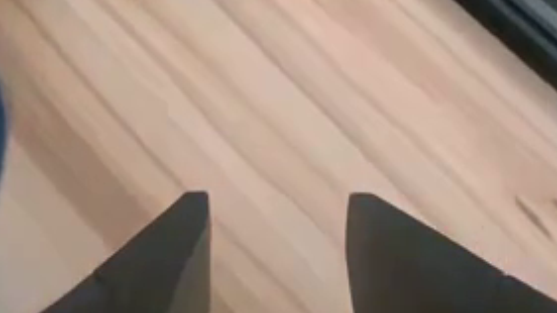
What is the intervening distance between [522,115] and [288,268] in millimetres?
183

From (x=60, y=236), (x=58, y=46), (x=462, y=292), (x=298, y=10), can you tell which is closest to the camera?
(x=462, y=292)

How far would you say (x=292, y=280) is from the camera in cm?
34.2

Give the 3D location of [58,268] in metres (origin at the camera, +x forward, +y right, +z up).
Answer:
(0.317, -0.110, -0.056)

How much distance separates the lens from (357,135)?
38.2 centimetres

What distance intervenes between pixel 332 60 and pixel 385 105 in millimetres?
43

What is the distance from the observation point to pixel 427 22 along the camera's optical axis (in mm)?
425

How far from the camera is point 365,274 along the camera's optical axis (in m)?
0.099

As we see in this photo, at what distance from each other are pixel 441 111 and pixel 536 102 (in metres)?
0.067

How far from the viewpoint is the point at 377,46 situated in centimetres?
40.9

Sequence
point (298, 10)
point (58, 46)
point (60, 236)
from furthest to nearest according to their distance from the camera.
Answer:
1. point (298, 10)
2. point (58, 46)
3. point (60, 236)

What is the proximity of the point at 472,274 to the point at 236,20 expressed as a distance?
33.4cm

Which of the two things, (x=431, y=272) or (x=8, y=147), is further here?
(x=8, y=147)

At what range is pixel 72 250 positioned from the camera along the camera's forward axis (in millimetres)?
322

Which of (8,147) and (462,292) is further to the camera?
(8,147)

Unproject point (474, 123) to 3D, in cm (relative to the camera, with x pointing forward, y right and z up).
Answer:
(40.3, 11.9, 2.1)

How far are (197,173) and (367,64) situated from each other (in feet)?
0.428

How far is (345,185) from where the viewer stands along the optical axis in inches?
14.52

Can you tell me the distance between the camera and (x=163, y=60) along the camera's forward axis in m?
0.373

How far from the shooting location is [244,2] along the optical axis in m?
0.400

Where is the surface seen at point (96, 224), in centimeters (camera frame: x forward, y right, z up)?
(33.0, -9.5, -3.5)

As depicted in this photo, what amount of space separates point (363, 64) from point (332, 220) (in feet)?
0.344

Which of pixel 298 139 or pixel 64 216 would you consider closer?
pixel 64 216
